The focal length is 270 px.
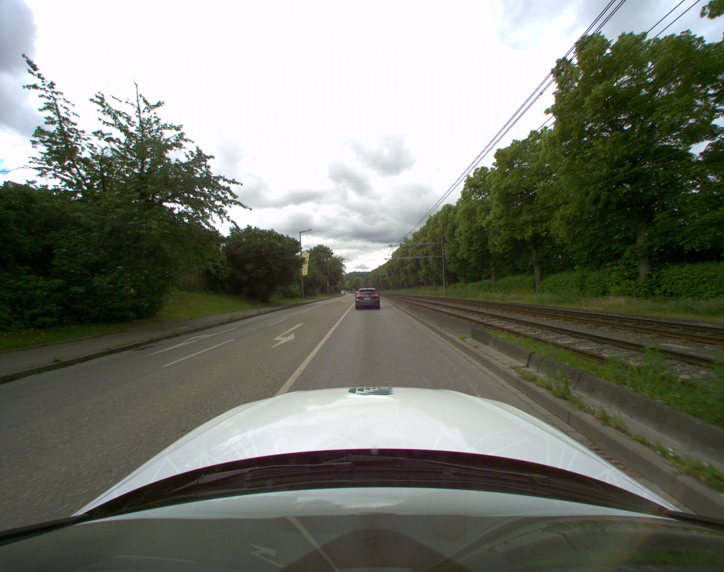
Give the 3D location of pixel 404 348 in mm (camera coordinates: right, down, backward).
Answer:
(921, 1557, -6682)

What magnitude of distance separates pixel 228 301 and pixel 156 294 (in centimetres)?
1015

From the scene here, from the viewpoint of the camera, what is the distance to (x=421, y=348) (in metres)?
6.57

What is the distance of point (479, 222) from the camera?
2717 centimetres

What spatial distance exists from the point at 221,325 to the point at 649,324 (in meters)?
17.1

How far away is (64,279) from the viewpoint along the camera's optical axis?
11.3 m

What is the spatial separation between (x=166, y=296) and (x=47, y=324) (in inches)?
183

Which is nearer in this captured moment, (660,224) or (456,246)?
(660,224)

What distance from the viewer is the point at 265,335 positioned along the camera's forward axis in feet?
29.5

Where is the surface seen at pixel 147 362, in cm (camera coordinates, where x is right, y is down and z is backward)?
(-503, 177, -621)

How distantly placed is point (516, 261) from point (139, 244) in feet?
93.6

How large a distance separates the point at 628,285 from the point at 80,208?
24.1 metres

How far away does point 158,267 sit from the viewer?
12697mm

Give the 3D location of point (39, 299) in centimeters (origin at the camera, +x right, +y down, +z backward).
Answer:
(-1127, 52, -933)

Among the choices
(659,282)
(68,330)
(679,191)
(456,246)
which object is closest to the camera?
(68,330)

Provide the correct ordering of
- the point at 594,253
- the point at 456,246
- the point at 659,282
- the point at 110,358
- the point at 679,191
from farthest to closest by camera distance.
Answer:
the point at 456,246, the point at 594,253, the point at 659,282, the point at 679,191, the point at 110,358

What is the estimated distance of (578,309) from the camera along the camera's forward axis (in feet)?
42.1

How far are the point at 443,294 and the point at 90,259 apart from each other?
32217 mm

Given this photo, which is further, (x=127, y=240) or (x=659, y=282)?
(x=659, y=282)

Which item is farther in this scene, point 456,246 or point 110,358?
point 456,246

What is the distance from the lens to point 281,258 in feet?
87.5

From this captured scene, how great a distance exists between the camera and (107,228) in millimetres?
10173

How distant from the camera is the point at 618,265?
49.1 feet
